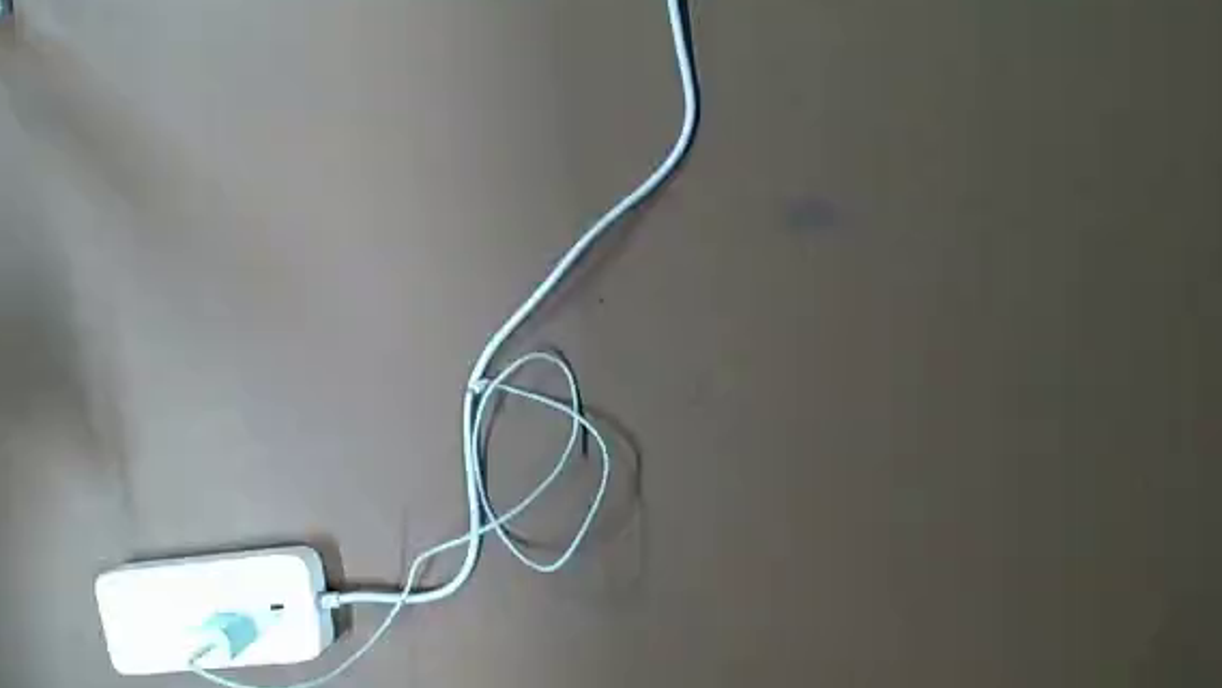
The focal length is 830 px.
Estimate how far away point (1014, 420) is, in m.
0.599
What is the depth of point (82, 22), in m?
0.621
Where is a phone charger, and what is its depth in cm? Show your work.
Location: (243, 609)
Edges: (209, 554), (220, 668)
Apparent span = √((220 - 209)² + (668 - 554)²) = 115 px
Actual span ≈ 9.1 cm
Depth = focal length · actual span / apparent span = 830 · 9.1 / 115 = 65.7 cm
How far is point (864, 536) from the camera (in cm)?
62.4
